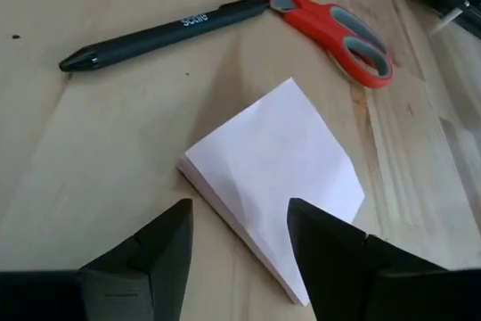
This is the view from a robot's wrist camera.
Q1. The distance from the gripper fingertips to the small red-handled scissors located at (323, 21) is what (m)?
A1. 0.167

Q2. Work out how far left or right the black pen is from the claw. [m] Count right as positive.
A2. -0.057

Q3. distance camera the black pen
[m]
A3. 0.117

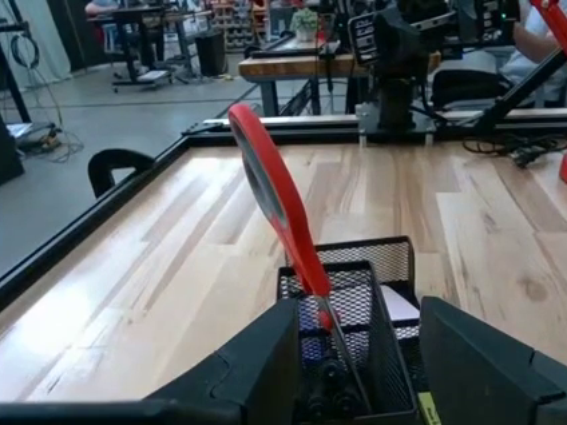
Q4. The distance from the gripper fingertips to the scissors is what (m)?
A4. 0.099

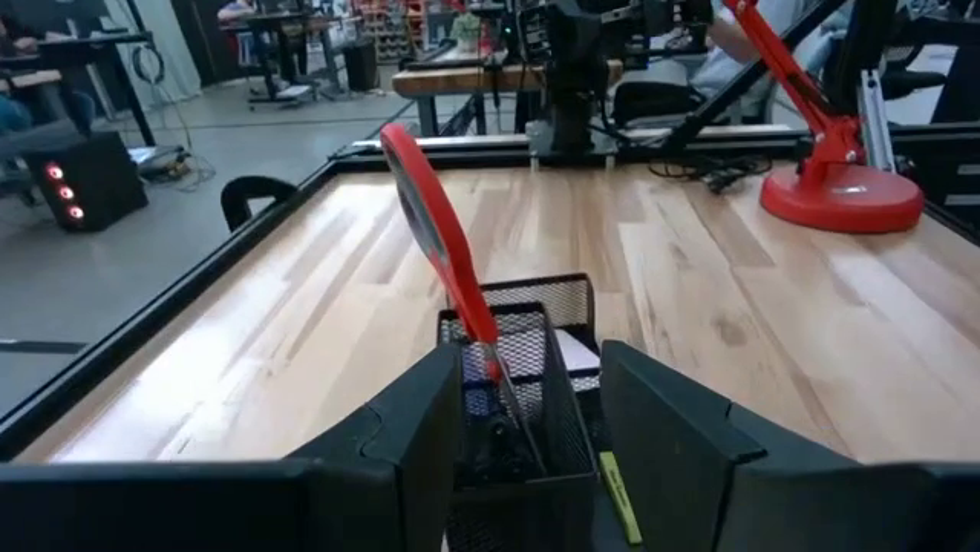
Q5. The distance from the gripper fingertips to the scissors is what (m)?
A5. 0.113

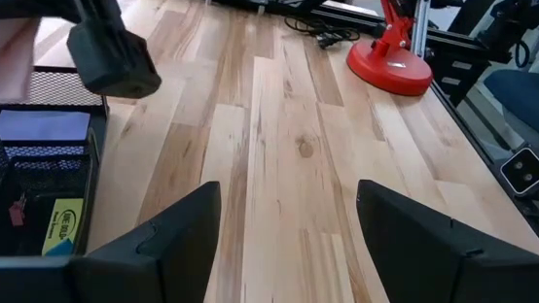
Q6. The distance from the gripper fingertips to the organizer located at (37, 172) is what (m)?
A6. 0.235

